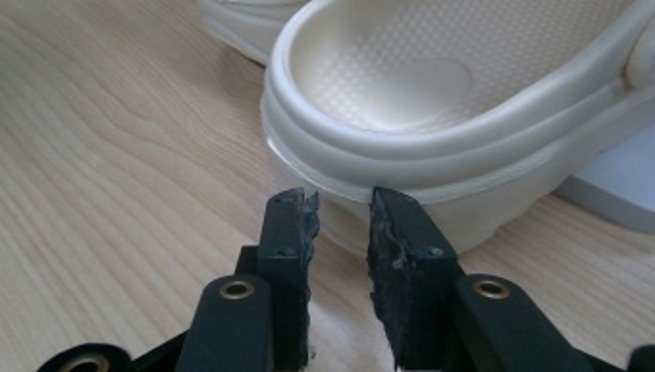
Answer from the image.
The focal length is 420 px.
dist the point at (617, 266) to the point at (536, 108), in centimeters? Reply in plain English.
Measured in 3D, the distance from the point at (617, 266) to the point at (536, 108) is 8.9 centimeters.
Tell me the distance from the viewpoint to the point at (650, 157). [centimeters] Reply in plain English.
The z-distance from the camera to the point at (650, 157) is 15.7 centimeters.
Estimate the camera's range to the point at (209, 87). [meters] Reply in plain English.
The distance from the camera to the point at (209, 87) is 0.205 meters.
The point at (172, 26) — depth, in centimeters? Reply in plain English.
From the lens, the point at (172, 26) is about 23.4 centimeters away.
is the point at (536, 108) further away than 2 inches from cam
Yes
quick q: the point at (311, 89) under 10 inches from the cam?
Yes
